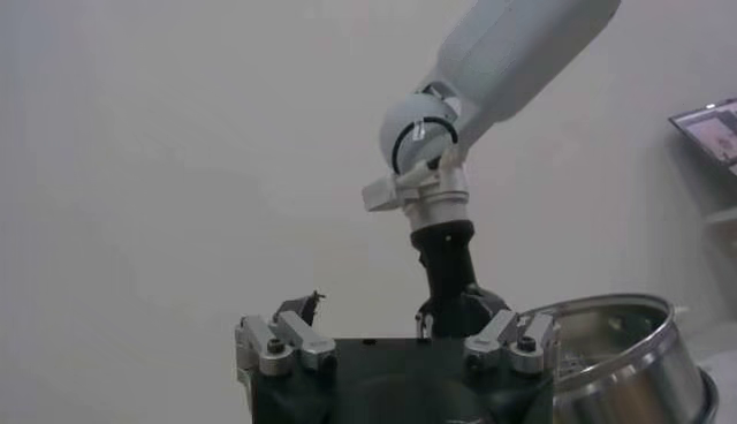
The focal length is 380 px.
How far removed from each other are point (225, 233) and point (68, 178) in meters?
0.281

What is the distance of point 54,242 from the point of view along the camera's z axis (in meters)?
0.633

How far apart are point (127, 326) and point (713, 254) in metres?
1.244

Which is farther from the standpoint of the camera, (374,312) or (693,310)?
(693,310)

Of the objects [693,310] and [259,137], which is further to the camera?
[693,310]

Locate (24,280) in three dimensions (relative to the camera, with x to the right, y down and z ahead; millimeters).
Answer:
(-568, 110, 616)

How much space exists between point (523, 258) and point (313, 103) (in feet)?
1.753

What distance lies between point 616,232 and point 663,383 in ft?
2.175

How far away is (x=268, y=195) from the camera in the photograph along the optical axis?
0.710 meters

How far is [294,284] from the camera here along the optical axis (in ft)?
2.272

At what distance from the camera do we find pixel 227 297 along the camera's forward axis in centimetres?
66.9

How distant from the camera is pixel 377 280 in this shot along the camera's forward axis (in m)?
0.720

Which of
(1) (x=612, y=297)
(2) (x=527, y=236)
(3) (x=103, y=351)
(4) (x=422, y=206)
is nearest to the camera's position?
(4) (x=422, y=206)

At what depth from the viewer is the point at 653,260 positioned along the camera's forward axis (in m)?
0.846

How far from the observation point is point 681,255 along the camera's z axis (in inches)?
33.96

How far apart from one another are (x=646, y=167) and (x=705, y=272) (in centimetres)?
27.1

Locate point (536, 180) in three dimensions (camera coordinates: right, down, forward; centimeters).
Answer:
(36.6, -7.3, 83.4)

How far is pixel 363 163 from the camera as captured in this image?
0.755 meters

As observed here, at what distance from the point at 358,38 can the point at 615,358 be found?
73.2 centimetres

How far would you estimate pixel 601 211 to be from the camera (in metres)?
0.850

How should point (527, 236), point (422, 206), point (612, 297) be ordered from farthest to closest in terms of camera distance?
point (527, 236), point (612, 297), point (422, 206)

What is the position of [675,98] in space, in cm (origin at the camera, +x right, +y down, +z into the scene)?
(77.1, -29.0, 94.7)

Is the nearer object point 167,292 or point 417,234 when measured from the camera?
point 417,234
